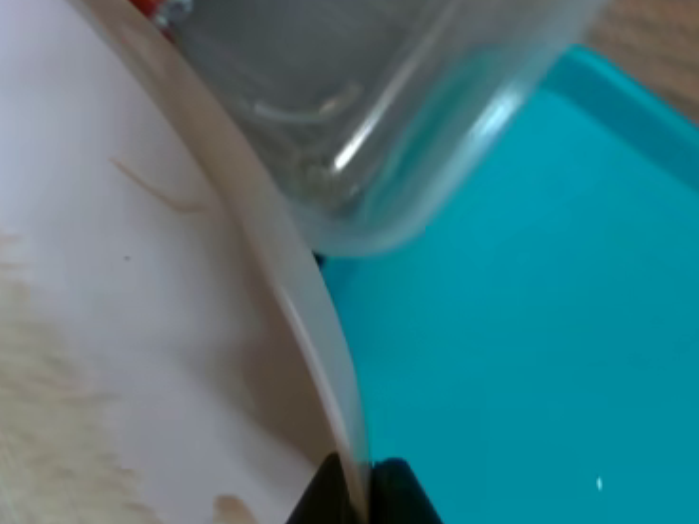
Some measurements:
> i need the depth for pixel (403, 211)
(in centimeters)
13.4 centimeters
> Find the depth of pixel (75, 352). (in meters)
0.104 meters
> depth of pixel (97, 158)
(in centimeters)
9.4 centimeters
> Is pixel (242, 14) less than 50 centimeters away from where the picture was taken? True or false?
True
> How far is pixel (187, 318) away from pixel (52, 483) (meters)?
0.044 meters
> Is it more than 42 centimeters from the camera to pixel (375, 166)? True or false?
False
